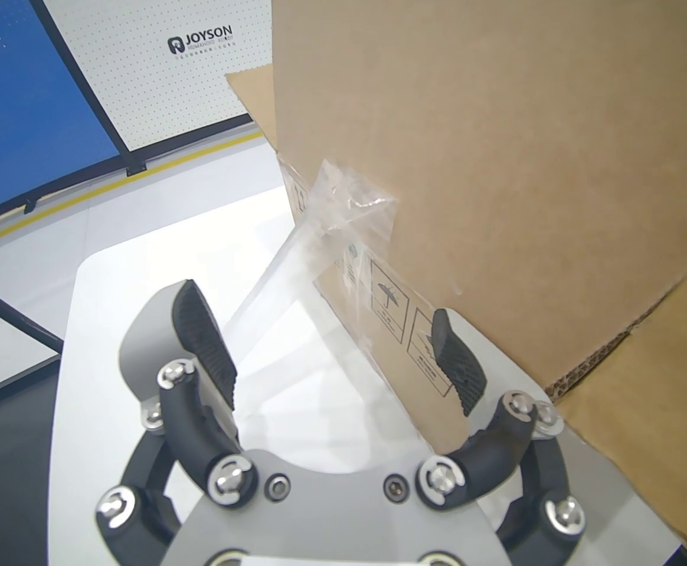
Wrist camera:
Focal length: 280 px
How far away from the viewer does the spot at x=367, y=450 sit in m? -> 0.2 m.
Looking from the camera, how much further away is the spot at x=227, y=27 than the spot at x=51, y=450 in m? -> Depth difference is 1.4 m.
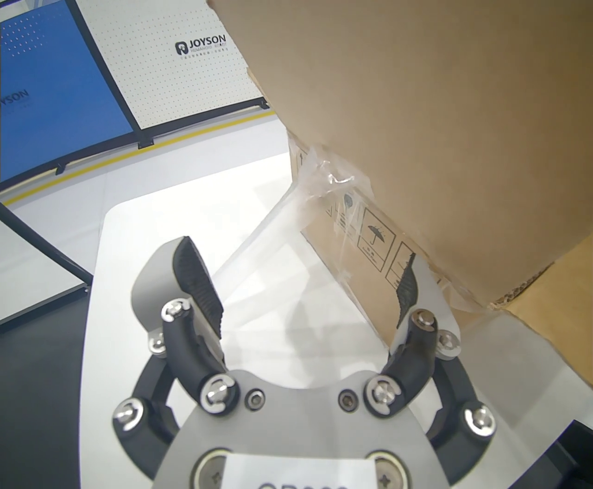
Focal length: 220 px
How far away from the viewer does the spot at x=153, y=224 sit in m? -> 0.4 m.
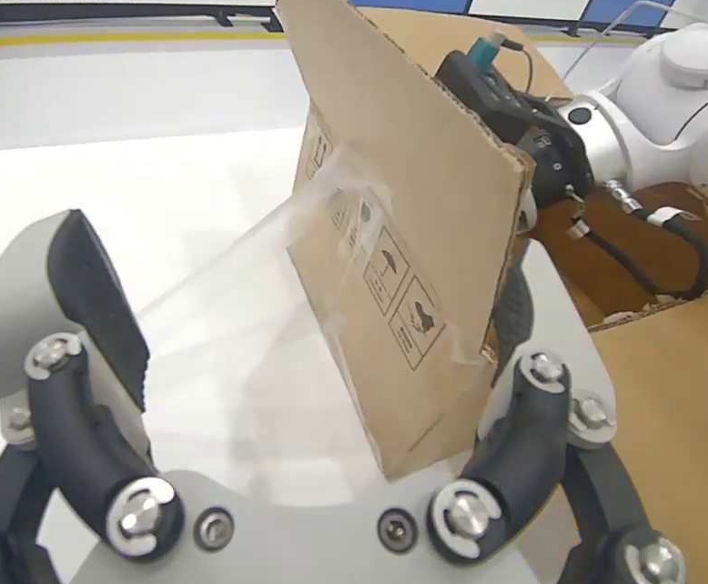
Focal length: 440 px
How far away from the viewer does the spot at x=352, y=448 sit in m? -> 0.3 m.
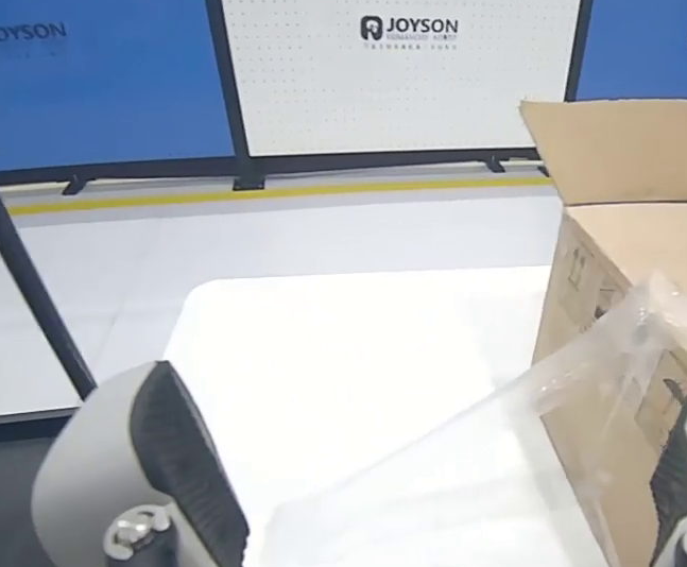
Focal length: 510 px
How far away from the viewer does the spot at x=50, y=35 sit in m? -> 2.2 m.
